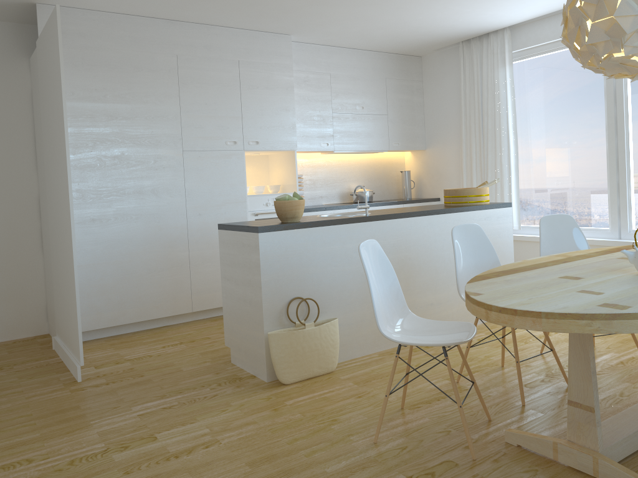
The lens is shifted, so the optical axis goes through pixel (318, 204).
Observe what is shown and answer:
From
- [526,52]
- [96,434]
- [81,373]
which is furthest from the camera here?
[526,52]

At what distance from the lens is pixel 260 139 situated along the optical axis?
534 centimetres

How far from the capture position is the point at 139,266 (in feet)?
15.4

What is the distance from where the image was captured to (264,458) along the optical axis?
2.41 m

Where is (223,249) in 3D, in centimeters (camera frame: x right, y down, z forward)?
(-65, 31, 375)

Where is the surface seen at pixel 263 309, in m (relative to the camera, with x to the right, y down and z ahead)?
(-0.33, 0.63, 3.33)

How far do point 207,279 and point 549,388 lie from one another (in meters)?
3.07

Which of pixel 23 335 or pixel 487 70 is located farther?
pixel 487 70

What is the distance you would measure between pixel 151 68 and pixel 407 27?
251 cm

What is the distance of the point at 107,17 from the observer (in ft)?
14.9

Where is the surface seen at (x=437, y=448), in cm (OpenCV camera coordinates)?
(52, 107, 241)

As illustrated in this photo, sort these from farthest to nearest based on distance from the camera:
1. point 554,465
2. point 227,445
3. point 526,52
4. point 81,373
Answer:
point 526,52, point 81,373, point 227,445, point 554,465

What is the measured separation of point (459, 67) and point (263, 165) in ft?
8.16

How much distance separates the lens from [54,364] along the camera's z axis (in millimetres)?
3939

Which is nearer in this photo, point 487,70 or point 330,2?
point 330,2

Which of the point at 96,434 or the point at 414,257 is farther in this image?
the point at 414,257

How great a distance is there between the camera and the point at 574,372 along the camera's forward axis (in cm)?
219

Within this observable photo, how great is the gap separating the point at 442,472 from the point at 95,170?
3.53 m

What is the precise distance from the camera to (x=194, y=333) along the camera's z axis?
15.0 ft

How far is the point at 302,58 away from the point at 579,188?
308cm

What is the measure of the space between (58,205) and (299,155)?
2951 mm

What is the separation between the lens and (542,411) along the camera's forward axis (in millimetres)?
2729

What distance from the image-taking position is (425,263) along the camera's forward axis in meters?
4.08
